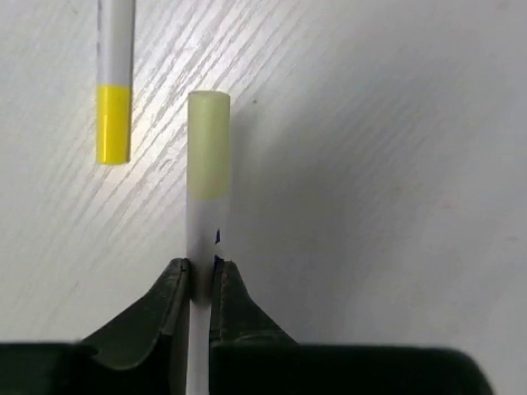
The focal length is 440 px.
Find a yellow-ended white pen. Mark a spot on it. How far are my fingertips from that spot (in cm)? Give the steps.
Where the fingertips would meet: at (204, 271), depth ≈ 14.9 cm
Yellow-ended white pen: at (115, 47), depth ≈ 17.2 cm
Ahead = object depth - fingertip depth = 17.2 - 14.9 = 2.3 cm
Right of the fingertips ≈ -3.6 cm
Down from the fingertips ≈ -8.6 cm
Total distance = √(ahead² + right² + down²) = √(2.3² + (-3.6)² + (-8.6)²) = 9.6 cm
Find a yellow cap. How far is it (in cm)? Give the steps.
Location: (113, 97)
Edge pixels: (113, 164), (114, 86)
Apparent size = √((114 - 113)² + (164 - 86)²) = 78 px
Physical size ≈ 3.1 cm
Distance = focal length · physical size / apparent size = 440 · 3.1 / 78 = 17.5 cm
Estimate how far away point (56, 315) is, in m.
0.20
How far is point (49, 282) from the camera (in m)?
0.20
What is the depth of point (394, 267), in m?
0.19
